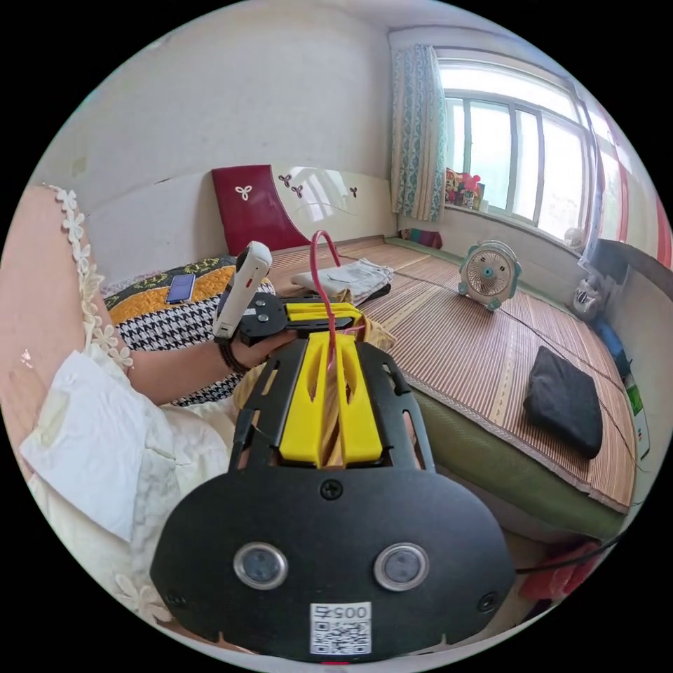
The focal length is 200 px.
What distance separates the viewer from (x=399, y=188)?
69.49 inches

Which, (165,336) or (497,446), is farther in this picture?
(165,336)

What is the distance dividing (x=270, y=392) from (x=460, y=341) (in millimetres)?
754

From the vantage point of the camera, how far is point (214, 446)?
0.834 feet

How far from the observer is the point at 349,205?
1480mm

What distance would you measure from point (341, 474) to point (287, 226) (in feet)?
4.585

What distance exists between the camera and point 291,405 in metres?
0.074

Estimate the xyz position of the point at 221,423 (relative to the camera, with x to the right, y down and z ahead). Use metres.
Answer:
(-0.225, 0.156, 0.318)

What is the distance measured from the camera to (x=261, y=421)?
0.221ft

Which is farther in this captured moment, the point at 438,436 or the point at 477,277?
the point at 477,277

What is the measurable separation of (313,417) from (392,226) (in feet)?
8.149

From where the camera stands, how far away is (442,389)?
49.9cm

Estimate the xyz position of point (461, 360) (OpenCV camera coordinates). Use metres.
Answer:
(0.411, 0.065, 0.579)

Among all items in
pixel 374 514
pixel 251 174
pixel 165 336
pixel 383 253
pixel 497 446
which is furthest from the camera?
pixel 383 253

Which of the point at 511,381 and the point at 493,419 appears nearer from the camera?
the point at 493,419

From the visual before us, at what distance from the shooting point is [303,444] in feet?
0.203

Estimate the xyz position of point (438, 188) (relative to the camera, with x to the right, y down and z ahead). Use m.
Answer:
(1.039, -1.587, 1.519)

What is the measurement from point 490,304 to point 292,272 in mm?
1136

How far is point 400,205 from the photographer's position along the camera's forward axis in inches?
73.20

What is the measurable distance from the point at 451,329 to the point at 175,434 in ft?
2.927

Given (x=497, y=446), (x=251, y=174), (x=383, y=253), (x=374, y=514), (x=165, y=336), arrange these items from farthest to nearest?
(x=383, y=253) → (x=251, y=174) → (x=165, y=336) → (x=497, y=446) → (x=374, y=514)

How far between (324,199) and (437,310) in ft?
3.908

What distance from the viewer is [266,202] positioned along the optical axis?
0.988m
